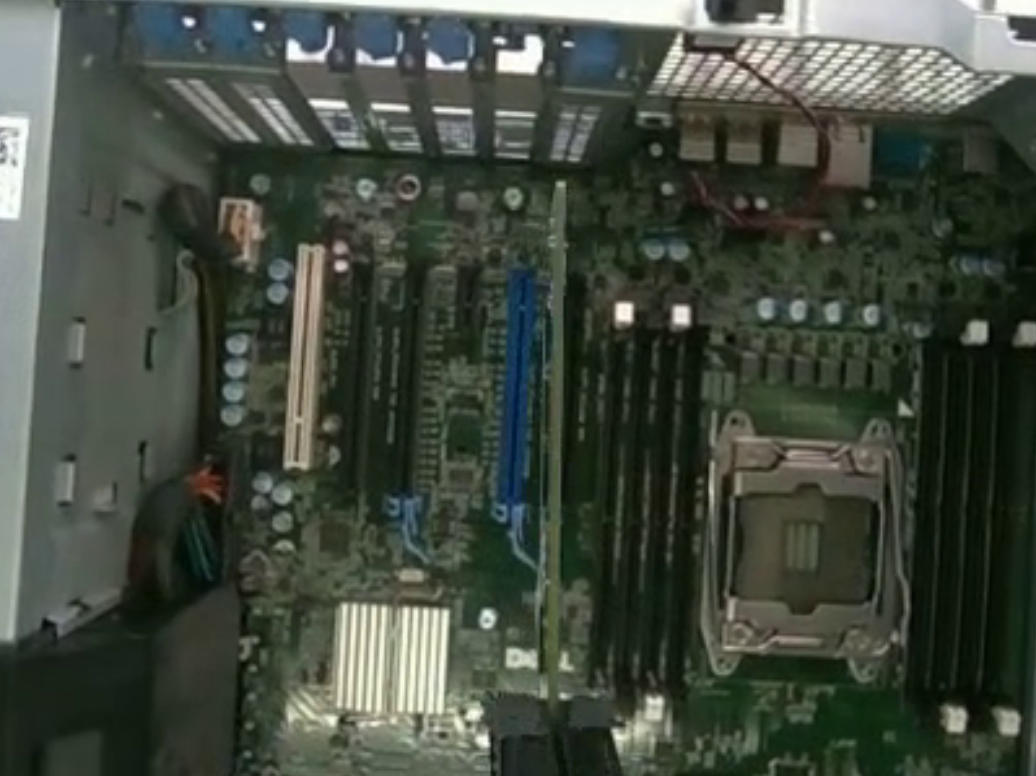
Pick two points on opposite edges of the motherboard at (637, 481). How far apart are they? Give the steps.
Actual size ≈ 31.0 cm
Edge pixels: (228, 463), (1027, 499)
Size in the image = sqrt((1027 - 228)^2 + (499 - 463)^2) = 800 px
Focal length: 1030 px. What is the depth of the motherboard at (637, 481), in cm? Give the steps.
Depth = focal length * actual size / size in the image = 1030 * 31.0 / 800 = 39.9 cm
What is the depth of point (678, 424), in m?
0.398
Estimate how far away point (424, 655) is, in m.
0.391
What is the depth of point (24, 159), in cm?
25.6
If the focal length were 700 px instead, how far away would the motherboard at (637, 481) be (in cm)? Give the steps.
Depth = focal length * actual size / size in the image = 700 * 31.0 / 800 = 27.1 cm
